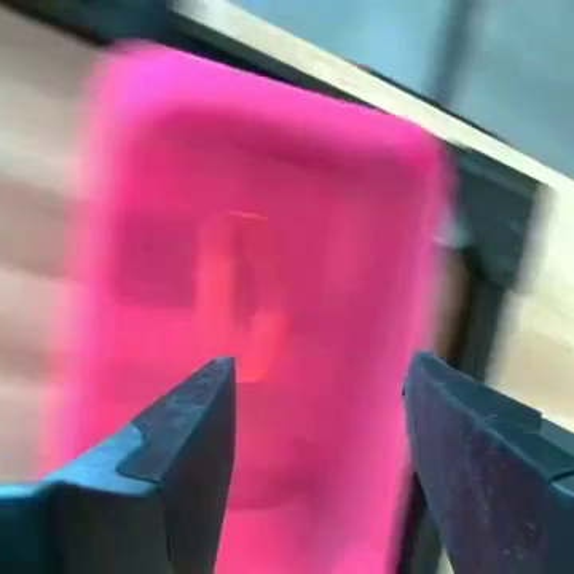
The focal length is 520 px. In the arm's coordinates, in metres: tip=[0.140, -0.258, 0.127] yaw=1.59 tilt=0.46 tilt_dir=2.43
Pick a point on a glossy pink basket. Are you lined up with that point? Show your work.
Glossy pink basket: pixel (262, 200)
Going straight down, the gripper lands at: (214, 323)
Offset right in the picture ≈ 0.021 m
Offset up in the picture ≈ 0.055 m
Picture right, in the arm's axes = (cos(yaw), sin(yaw)) = (cos(1.59), sin(1.59)) = (-0.019, 1.000)
Picture up, in the arm's axes = (-sin(yaw), cos(yaw)) = (-1.000, -0.019)
Move = offset right × picture right + offset up × picture up = 0.021 × (-0.019, 1.000) + 0.055 × (-1.000, -0.019) = (-0.055, 0.020) m
Target = tip + move = (0.140, -0.258) + (-0.055, 0.020) = (0.085, -0.238) m
Distance to move = √((-0.055)² + 0.020²) = 0.059 m
Lined up (within 0.02 m)? 0.059 ≥ 0.02, so no
